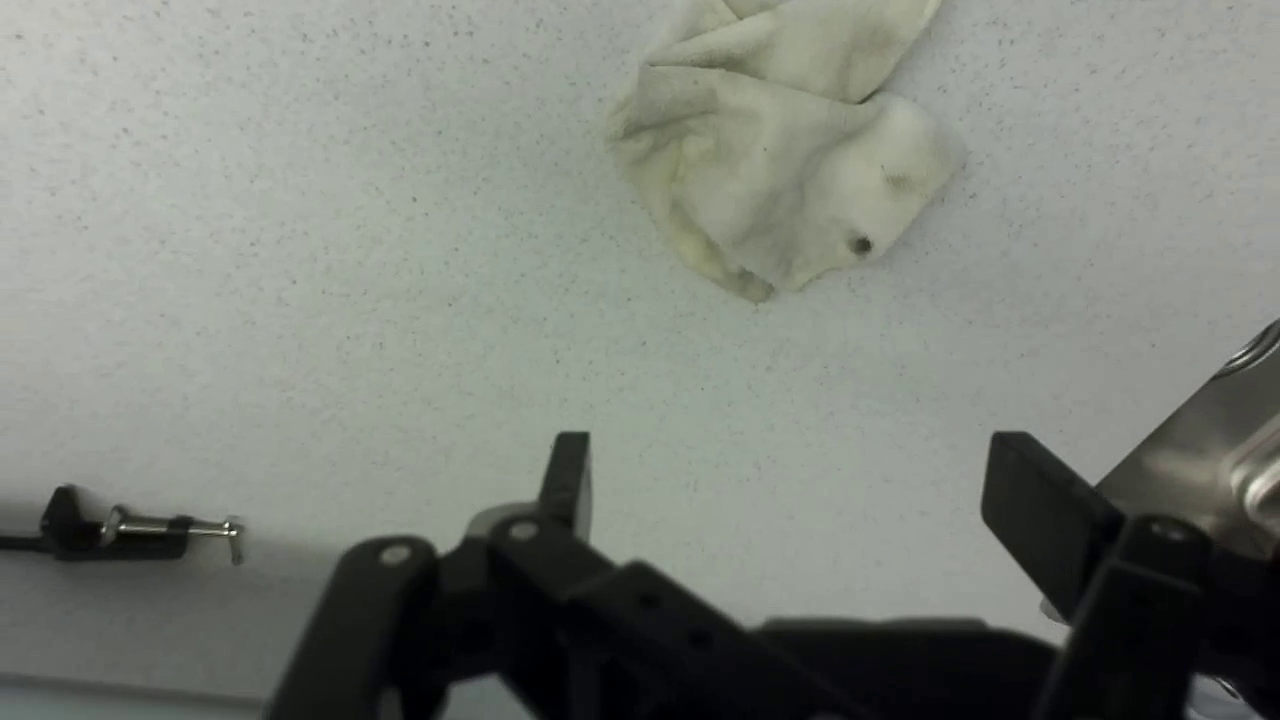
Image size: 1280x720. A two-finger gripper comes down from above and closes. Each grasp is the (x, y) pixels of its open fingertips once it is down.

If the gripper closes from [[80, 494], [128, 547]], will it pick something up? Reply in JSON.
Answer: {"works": false, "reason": "too_narrow"}

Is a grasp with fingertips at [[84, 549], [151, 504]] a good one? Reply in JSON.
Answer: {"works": true}

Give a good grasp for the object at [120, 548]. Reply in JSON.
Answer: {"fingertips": [[37, 494], [102, 495]]}

